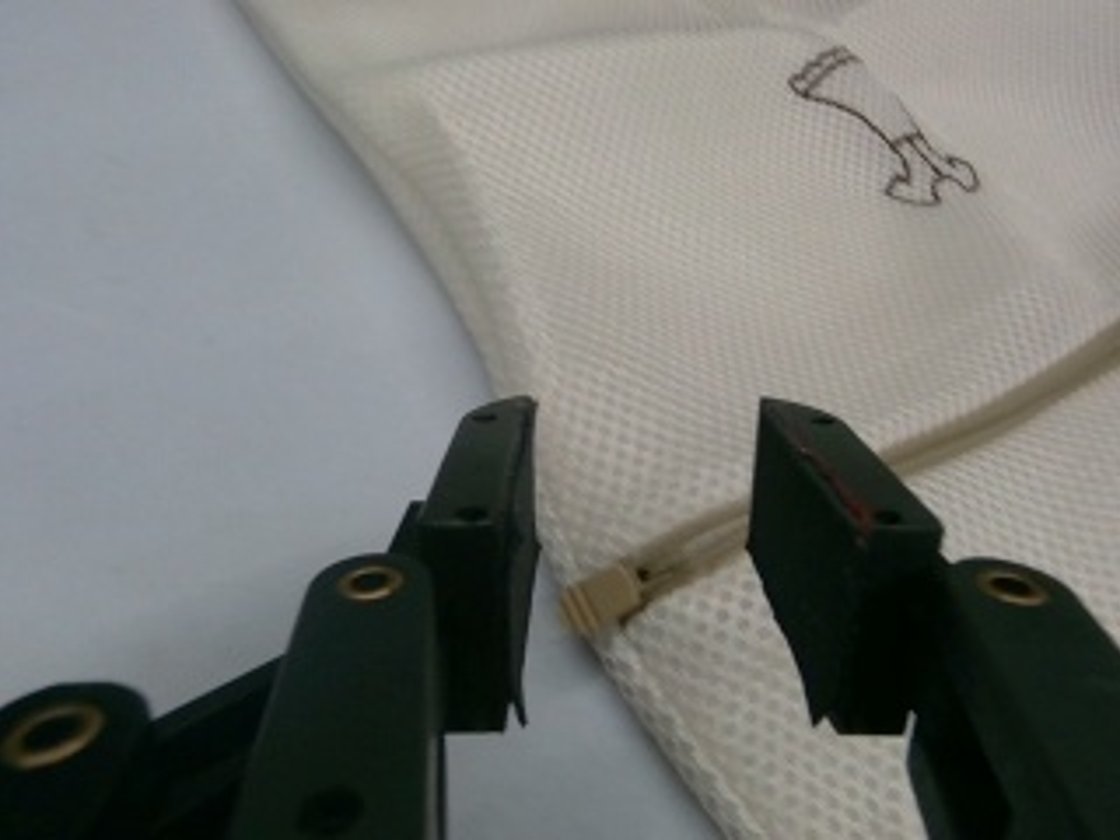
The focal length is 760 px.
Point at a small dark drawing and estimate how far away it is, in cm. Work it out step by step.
Position in the image: (834, 78)
Endpoints: (806, 64), (936, 186)
Size in the image = √((936 − 806)² + (186 − 64)²) = 178 px
Real size ≈ 6.9 cm
Distance = focal length × real size ÷ size in the image = 760 × 6.9 ÷ 178 = 29.5 cm
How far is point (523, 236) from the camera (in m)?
0.216
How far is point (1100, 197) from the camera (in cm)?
28.9
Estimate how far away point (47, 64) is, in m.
0.242
